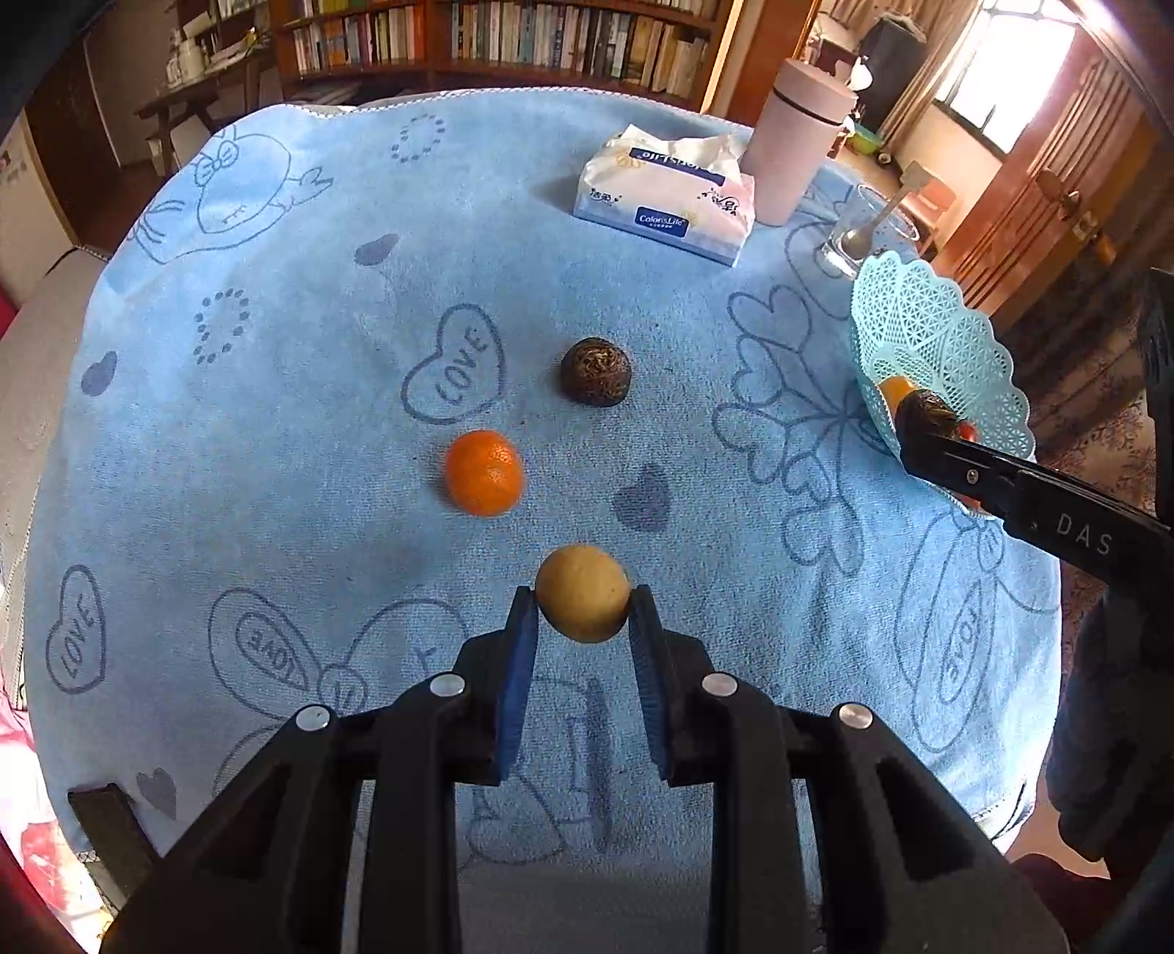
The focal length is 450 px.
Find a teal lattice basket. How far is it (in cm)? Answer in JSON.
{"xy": [910, 323], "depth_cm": 29.4}
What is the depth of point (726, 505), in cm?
23.6
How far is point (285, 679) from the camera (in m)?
0.170
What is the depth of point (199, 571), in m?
0.178
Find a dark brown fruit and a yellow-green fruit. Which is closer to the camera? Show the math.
Dark brown fruit: pixel (596, 372), depth ~ 23.0 cm
Yellow-green fruit: pixel (580, 588), depth ~ 11.0 cm
Comparison: 11.0 < 23.0
Closer to the camera: yellow-green fruit
